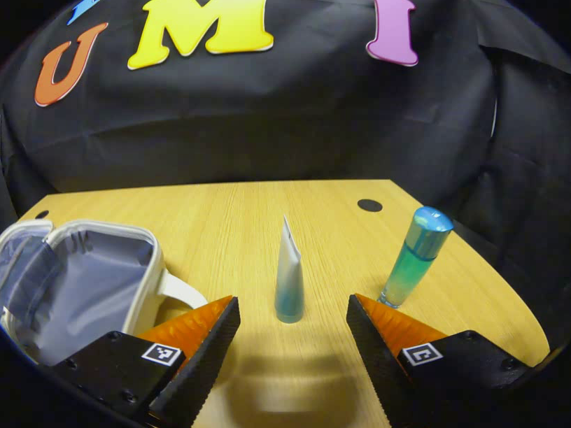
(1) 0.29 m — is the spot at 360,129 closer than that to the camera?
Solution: no
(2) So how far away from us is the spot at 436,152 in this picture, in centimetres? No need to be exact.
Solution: roughly 48 cm
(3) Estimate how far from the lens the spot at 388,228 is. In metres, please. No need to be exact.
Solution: roughly 0.35 m
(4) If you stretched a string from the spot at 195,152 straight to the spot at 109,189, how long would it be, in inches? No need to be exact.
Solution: roughly 11 in
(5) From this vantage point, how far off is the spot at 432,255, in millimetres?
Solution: roughly 146 mm
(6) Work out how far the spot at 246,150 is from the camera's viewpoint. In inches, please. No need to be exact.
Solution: roughly 18 in
